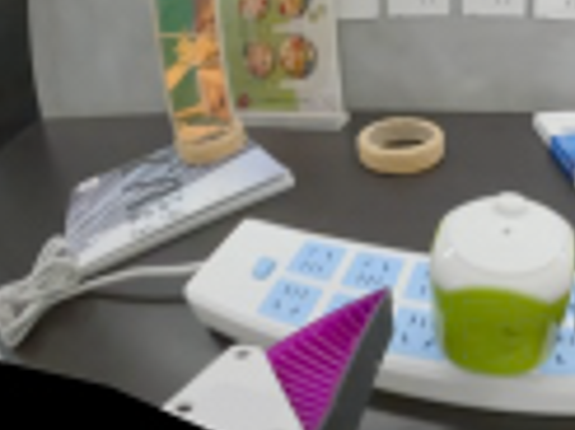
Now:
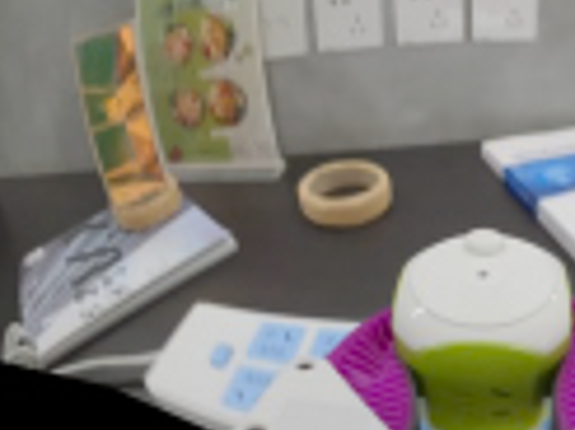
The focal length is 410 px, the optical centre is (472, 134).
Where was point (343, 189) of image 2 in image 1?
[399, 141]
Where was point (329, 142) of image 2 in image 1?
[392, 101]
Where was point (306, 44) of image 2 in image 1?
[377, 8]
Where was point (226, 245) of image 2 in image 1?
[283, 181]
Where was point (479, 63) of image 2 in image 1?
[538, 39]
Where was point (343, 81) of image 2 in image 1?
[409, 46]
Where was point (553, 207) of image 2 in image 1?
out of view
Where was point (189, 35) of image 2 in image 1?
out of view
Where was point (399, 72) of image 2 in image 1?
[462, 41]
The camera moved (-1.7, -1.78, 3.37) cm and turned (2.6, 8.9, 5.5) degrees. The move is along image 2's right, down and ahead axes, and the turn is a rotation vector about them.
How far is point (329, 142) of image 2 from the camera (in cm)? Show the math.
Same point in image 1: (392, 101)
Lens distortion: too large to triangulate
Depth ~ 54.9 cm
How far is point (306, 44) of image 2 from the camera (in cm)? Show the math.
Same point in image 1: (377, 8)
Lens distortion: too large to triangulate
Depth ~ 49.6 cm
